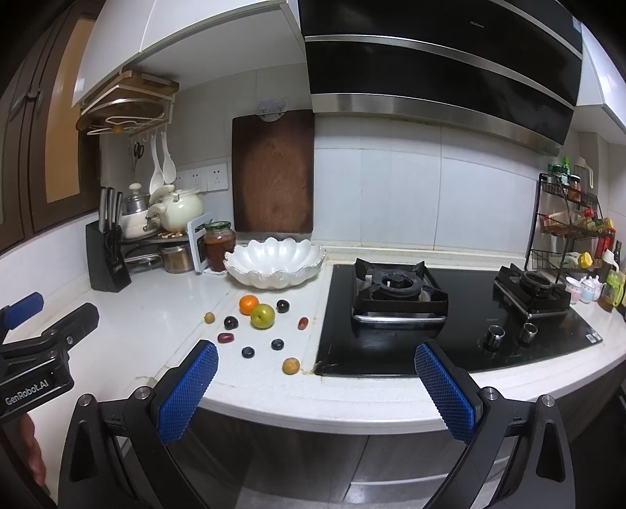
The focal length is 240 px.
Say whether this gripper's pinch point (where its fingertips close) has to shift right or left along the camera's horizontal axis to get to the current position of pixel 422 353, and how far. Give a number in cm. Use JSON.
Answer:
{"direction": "right", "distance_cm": 4.9}

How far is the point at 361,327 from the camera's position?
453 mm

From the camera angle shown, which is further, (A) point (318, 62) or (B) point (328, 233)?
(B) point (328, 233)

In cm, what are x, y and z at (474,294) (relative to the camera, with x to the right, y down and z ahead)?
(42.8, 6.8, 54.8)

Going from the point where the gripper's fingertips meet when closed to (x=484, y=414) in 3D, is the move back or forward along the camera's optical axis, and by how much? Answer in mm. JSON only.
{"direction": "back", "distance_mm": 75}

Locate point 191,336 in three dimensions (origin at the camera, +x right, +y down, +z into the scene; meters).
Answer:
(-0.250, 0.134, 0.428)

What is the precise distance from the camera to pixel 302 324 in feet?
1.502

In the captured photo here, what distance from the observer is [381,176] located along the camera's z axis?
689 millimetres

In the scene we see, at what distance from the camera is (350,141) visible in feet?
2.161

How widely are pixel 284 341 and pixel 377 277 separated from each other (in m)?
0.266

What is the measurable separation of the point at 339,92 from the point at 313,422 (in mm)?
705

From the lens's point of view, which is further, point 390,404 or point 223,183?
point 223,183

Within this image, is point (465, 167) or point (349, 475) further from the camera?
point (465, 167)

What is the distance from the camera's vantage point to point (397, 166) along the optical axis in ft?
2.196

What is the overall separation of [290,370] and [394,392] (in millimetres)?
160

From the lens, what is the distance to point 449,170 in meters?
0.643

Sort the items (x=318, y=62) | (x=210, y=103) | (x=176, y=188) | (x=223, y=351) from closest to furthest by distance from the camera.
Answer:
(x=223, y=351)
(x=318, y=62)
(x=210, y=103)
(x=176, y=188)

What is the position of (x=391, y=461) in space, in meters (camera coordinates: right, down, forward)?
(0.148, 0.378, 0.348)

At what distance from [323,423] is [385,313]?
25.6 cm

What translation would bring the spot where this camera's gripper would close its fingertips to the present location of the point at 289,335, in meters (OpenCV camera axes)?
(-0.052, 0.088, 0.315)

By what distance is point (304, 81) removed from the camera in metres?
0.592

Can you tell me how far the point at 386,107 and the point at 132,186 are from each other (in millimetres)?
858

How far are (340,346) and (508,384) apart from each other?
0.315 metres

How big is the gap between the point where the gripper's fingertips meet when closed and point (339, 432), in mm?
248

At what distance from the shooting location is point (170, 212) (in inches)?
25.53

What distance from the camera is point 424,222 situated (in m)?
0.725

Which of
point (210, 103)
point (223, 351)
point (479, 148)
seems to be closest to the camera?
point (223, 351)
